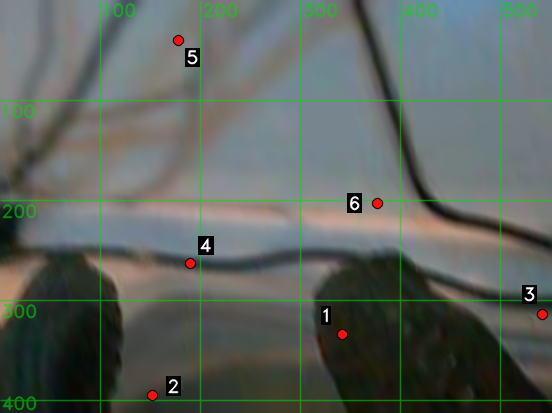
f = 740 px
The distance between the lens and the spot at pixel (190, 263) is 47 cm.
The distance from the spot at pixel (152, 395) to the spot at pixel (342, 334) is 24 cm.
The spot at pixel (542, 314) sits 40 cm from the camera.
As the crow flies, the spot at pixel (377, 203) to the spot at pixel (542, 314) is 11 cm.
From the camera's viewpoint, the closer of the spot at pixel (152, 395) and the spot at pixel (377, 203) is the spot at pixel (152, 395).
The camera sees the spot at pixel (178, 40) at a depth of 44 cm.
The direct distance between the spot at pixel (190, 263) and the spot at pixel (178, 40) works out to 14 cm.
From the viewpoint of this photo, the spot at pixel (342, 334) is 10 cm away.
